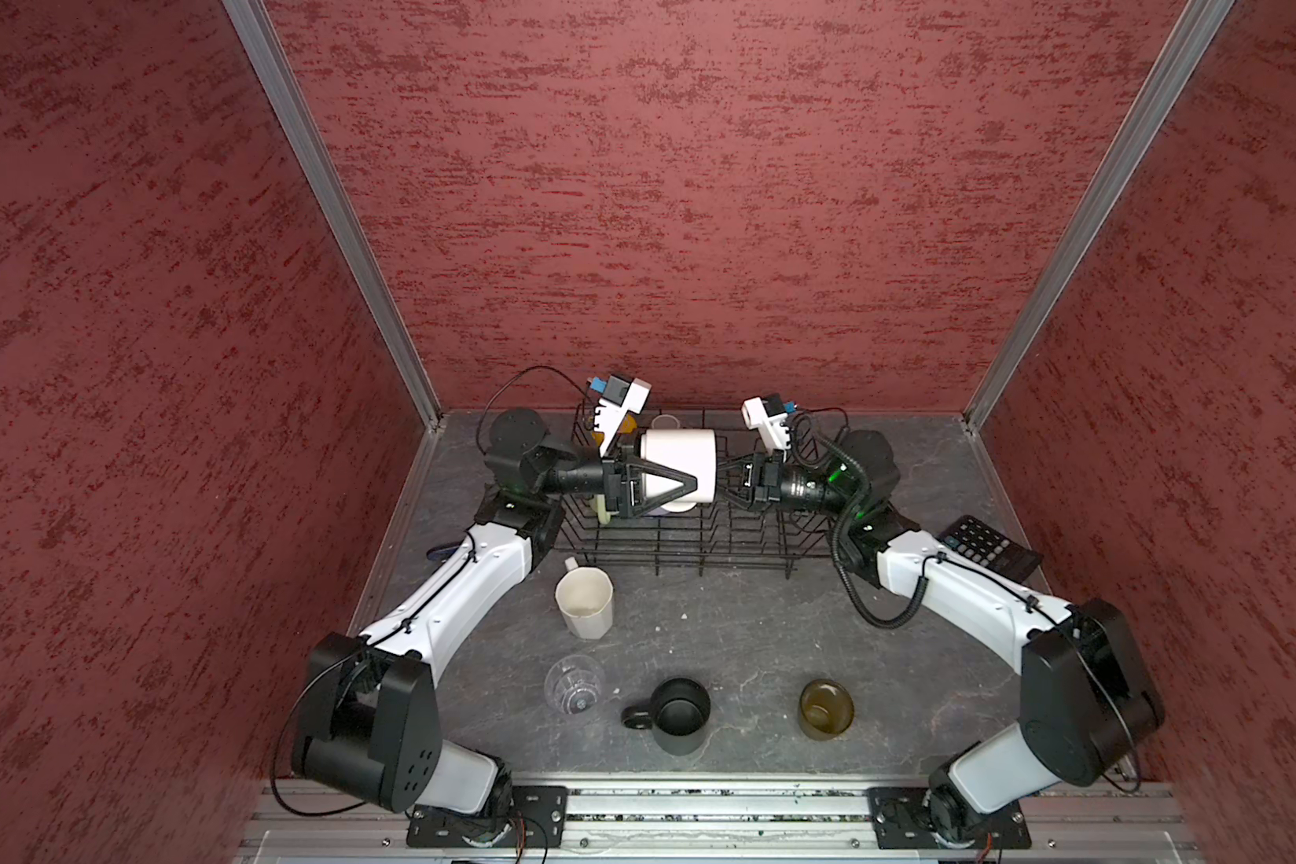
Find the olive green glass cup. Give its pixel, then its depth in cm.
(825, 708), 84.3 cm
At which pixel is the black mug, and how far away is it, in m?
(679, 707), 0.834 m
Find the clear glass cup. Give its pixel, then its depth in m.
(574, 683), 0.860 m
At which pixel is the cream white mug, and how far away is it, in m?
(584, 595), 0.908 m
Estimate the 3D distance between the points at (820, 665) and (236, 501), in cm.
84.4
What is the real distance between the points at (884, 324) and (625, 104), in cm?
60.5
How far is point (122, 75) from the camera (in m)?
0.575
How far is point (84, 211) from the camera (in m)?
0.535
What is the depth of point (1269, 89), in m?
0.666
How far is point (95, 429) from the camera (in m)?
0.546
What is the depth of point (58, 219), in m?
0.514
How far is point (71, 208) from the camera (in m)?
0.526
